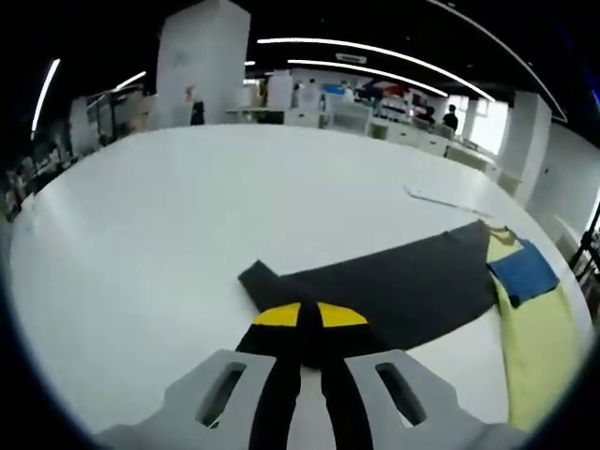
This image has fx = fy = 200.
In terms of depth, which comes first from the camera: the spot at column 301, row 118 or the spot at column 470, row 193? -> spot at column 470, row 193
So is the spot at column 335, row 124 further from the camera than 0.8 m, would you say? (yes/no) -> yes
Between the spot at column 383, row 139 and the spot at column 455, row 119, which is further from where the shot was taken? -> spot at column 455, row 119
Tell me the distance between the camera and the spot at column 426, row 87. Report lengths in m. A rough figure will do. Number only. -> 4.4
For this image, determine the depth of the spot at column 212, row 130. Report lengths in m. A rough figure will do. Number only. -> 0.8
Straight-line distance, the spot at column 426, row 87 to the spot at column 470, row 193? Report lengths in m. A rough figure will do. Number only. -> 6.5
